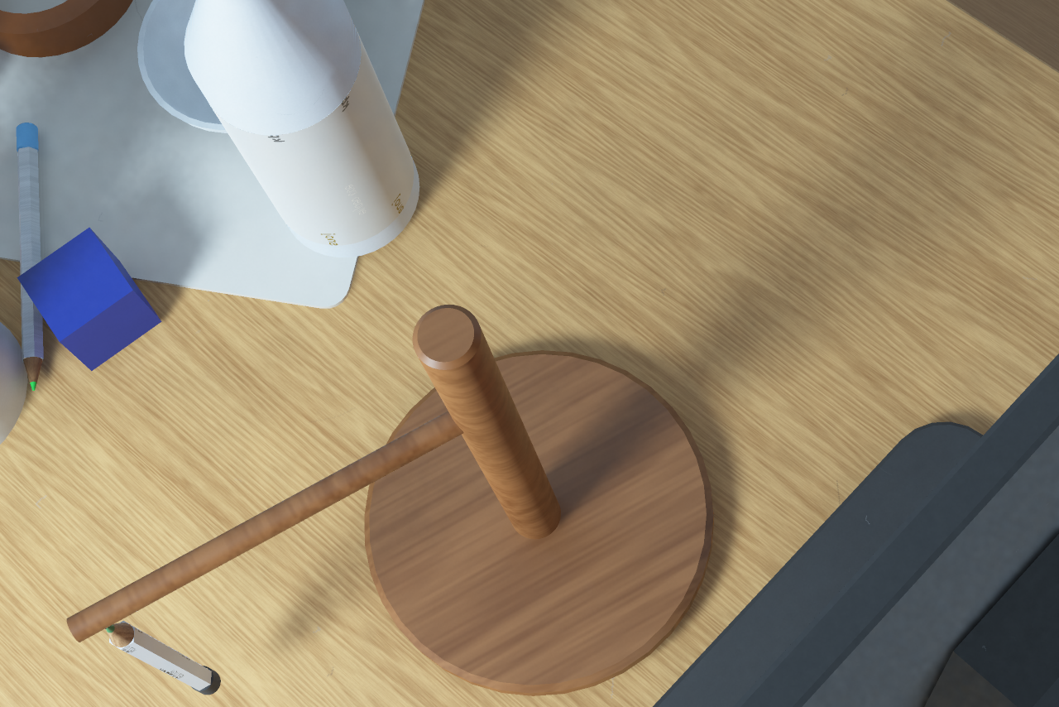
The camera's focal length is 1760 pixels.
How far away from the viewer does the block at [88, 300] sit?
820 mm
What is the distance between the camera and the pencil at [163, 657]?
691 mm
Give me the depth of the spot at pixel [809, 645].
285 mm
